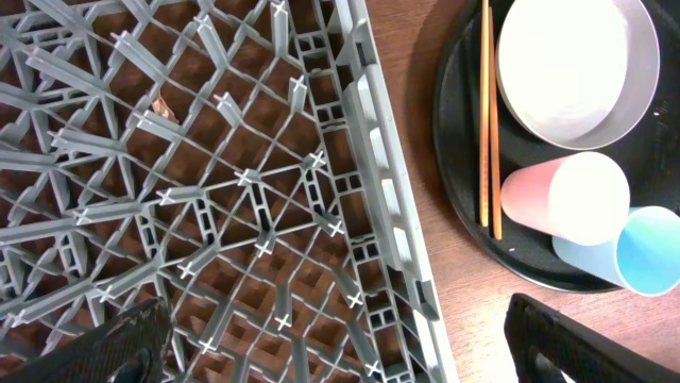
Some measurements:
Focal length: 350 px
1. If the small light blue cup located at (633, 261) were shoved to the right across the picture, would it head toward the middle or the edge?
the edge
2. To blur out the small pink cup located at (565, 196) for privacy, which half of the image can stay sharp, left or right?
left
